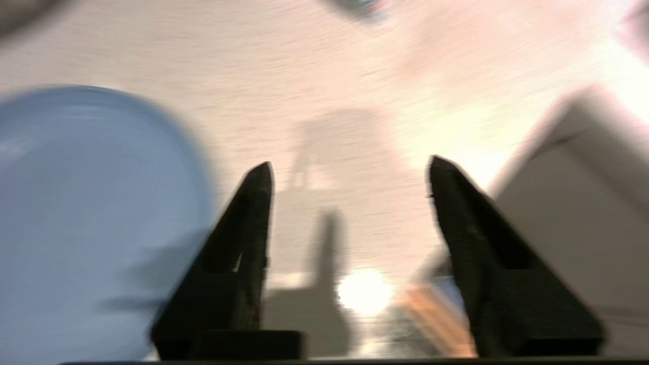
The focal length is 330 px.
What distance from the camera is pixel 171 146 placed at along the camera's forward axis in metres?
0.26

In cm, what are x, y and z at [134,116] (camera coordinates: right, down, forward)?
(-14.9, -5.6, 25.7)

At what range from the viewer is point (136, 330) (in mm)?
224

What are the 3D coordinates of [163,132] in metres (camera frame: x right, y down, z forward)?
(-0.126, -0.043, 0.257)

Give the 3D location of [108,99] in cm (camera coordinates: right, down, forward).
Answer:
(-17.1, -7.0, 25.9)

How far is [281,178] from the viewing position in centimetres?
26.2

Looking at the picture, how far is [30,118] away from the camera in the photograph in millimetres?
253

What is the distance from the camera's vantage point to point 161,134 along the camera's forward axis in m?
0.26

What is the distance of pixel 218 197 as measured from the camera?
0.838 ft

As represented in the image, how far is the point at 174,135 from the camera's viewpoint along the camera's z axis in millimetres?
260

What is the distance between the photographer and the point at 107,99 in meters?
0.26

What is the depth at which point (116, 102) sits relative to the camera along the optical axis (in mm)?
258
